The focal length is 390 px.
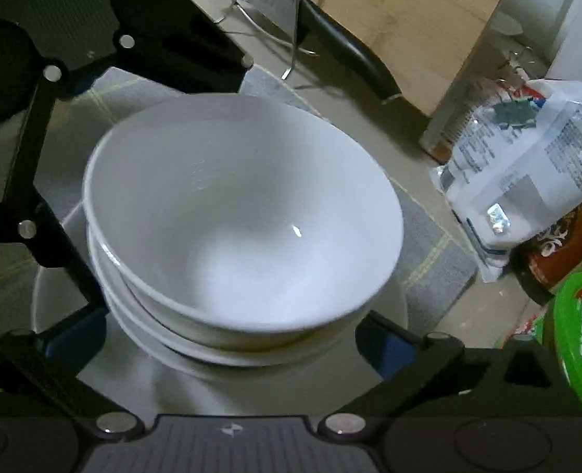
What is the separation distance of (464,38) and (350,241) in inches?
9.01

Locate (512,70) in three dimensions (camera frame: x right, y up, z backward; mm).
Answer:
(195, 136, -270)

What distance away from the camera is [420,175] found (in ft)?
1.061

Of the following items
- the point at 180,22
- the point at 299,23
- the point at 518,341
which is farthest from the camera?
the point at 299,23

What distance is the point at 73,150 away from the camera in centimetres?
25.5

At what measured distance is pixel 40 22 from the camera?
0.111 m

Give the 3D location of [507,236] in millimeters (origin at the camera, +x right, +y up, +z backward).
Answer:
(159, -2, -252)

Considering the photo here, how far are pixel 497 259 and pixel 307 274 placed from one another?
20.1cm

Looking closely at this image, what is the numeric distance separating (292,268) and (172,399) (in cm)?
8.7

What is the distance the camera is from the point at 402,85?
0.296m

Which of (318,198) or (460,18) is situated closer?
(318,198)

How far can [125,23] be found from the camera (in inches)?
5.57

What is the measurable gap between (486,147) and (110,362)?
0.287 m

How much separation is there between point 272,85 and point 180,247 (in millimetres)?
261

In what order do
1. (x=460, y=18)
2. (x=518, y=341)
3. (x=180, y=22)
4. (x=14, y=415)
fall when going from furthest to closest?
(x=460, y=18), (x=180, y=22), (x=518, y=341), (x=14, y=415)

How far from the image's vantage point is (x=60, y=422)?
4.9 cm

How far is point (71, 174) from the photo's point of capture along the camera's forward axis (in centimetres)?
24.2

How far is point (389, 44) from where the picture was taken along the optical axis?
0.293m

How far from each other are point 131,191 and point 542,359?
13.5cm

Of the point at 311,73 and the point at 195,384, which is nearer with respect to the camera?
the point at 195,384

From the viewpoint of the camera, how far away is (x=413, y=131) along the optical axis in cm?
36.2

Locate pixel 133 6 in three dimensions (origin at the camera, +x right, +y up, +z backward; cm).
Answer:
(-6.9, 10.6, -14.3)

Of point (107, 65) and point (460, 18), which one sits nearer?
point (107, 65)
